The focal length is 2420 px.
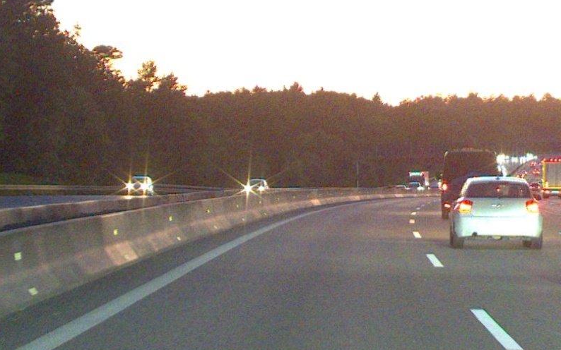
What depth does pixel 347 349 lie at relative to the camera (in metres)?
21.3

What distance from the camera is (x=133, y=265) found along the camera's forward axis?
35.8m

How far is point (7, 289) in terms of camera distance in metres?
24.8

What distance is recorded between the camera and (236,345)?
70.9ft

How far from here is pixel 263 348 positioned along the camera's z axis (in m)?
21.3

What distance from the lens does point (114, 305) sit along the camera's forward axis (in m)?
27.9

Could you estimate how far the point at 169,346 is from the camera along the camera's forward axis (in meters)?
21.5

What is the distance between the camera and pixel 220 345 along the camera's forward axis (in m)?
21.6

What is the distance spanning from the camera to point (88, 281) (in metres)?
30.5
